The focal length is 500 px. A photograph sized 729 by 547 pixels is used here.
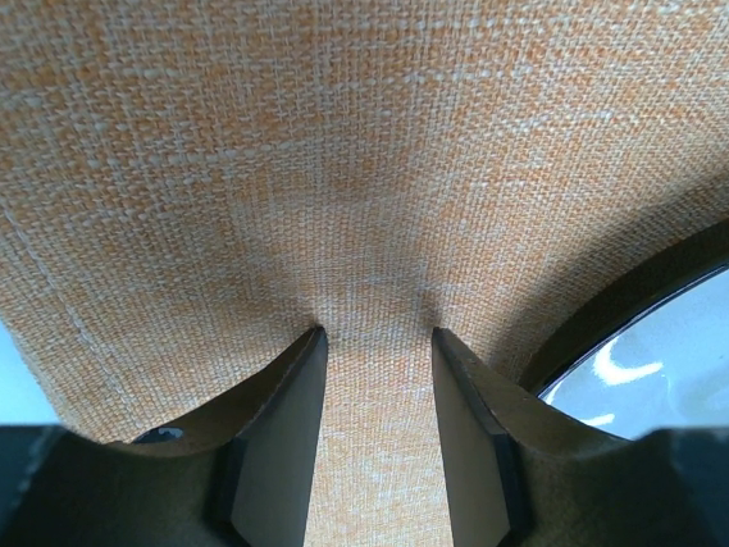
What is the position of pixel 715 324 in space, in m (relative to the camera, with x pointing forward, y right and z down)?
(0.156, 0.113, 0.016)

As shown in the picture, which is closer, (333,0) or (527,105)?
(333,0)

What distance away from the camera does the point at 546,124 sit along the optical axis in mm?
106

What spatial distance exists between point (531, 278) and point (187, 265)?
90 mm

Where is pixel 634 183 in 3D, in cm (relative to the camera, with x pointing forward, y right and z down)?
(12.1, 6.7, -2.2)

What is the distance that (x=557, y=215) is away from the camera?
125mm

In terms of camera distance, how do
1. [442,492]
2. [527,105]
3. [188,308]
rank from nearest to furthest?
[527,105] < [188,308] < [442,492]

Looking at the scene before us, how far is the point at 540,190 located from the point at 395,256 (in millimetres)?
38

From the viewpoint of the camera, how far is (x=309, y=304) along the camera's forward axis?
13.3 cm

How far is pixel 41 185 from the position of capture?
0.088 metres

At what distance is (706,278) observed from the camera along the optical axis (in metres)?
0.126

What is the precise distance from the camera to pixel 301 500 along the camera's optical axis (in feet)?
0.347

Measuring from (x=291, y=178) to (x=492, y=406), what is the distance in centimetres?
5.8

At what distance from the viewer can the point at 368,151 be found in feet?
0.331

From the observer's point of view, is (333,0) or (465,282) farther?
(465,282)

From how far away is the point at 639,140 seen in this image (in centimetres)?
11.2

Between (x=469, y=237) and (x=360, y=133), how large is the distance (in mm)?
44

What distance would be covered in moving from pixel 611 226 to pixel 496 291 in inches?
1.37

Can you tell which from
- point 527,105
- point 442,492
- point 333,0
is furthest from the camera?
point 442,492

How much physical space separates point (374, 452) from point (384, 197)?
0.398 ft

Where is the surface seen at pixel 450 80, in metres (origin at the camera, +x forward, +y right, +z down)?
(0.092, 0.016, -0.036)

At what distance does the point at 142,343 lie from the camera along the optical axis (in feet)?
0.411

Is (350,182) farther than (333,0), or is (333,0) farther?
(350,182)
